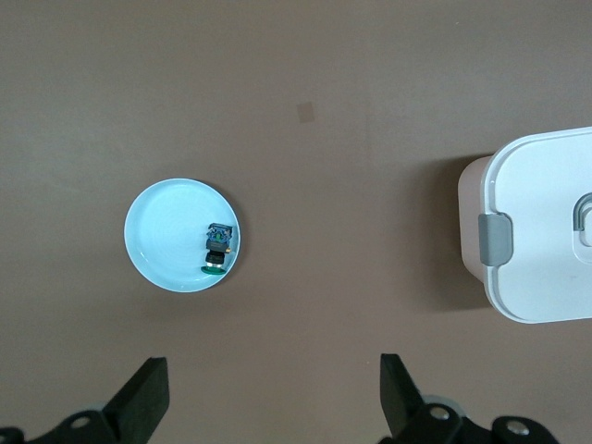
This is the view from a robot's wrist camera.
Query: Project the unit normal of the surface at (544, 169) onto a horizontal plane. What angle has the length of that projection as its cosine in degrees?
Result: around 85°
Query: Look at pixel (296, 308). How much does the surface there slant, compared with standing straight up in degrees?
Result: around 90°
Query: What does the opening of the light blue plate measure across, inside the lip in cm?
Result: around 17.4 centimetres
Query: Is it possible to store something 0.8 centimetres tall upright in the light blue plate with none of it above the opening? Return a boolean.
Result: true
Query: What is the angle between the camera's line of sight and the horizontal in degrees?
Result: around 82°
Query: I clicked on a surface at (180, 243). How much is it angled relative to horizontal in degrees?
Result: around 1°
